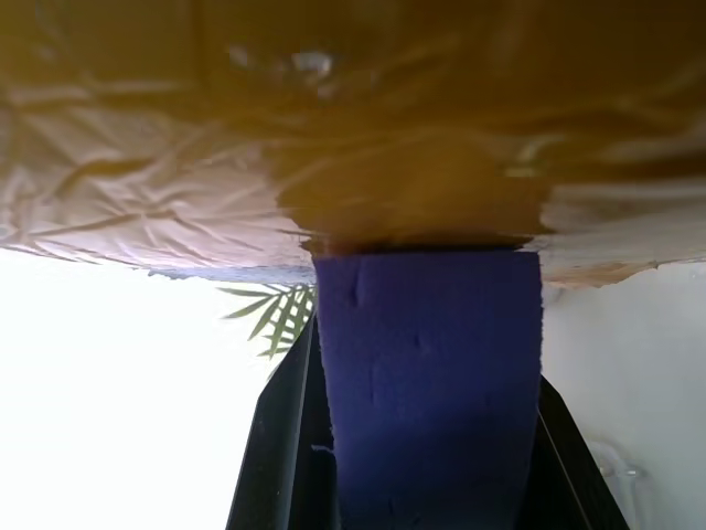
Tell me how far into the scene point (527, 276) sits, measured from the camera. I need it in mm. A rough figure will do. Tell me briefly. It's about 56 mm away.
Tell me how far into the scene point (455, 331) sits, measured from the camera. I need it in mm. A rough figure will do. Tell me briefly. It's about 56 mm away.
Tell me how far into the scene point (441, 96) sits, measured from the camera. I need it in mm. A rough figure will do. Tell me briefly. It's about 31 mm away.
